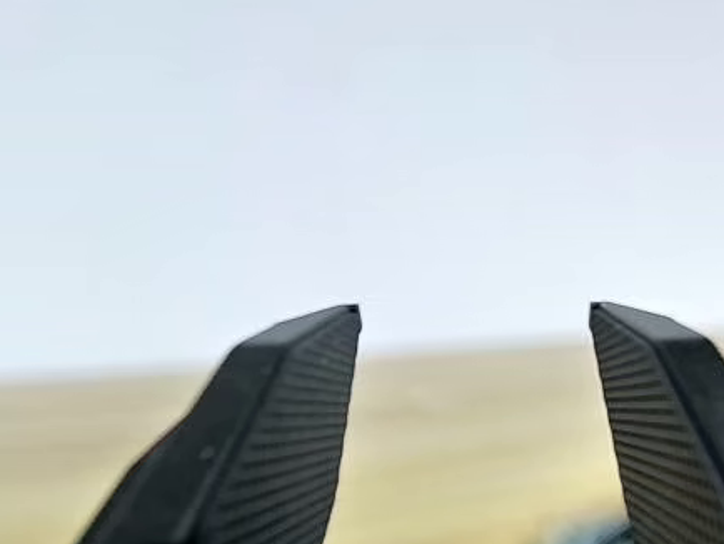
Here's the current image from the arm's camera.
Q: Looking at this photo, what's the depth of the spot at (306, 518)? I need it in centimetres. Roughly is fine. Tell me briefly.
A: Roughly 7 cm.
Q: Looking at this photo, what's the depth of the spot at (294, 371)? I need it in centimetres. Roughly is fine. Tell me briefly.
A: Roughly 7 cm.
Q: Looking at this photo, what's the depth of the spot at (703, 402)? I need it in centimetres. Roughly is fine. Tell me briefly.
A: Roughly 6 cm.
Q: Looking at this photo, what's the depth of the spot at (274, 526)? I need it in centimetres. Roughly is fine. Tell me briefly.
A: Roughly 7 cm.
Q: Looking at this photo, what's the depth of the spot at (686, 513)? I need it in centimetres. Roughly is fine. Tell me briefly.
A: Roughly 6 cm.
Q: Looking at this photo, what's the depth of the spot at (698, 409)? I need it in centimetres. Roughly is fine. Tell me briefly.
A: Roughly 6 cm.
